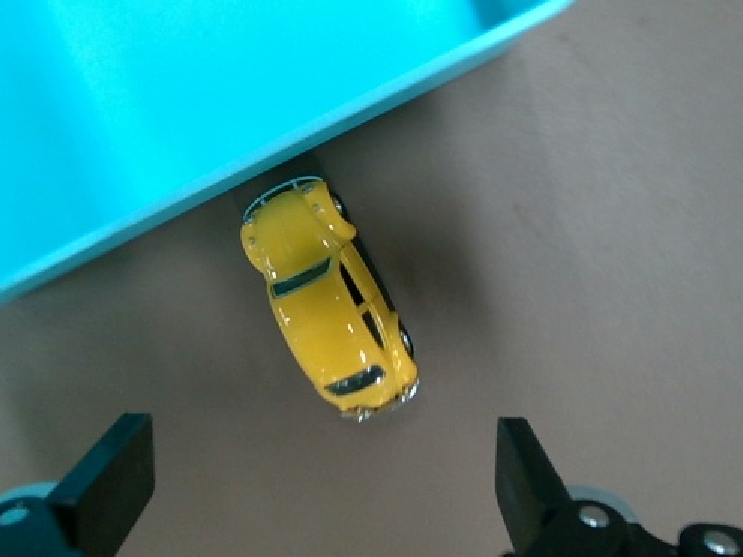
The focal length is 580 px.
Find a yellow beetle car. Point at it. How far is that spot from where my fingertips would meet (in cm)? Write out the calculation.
Where the fingertips would meet: pixel (326, 429), depth ≈ 16.4 cm
Yellow beetle car: pixel (336, 319), depth ≈ 23.7 cm
Ahead = object depth − fingertip depth = 23.7 − 16.4 = 7.3 cm
Right of the fingertips ≈ 0.0 cm
Down from the fingertips ≈ -1.8 cm
Total distance = √(ahead² + right² + down²) = √(7.3² + 0.0² + (-1.8)²) = 7.5 cm
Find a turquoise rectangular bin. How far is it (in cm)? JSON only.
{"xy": [123, 26], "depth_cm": 27.6}
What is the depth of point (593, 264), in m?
0.25
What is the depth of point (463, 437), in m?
0.27
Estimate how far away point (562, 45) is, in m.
0.24
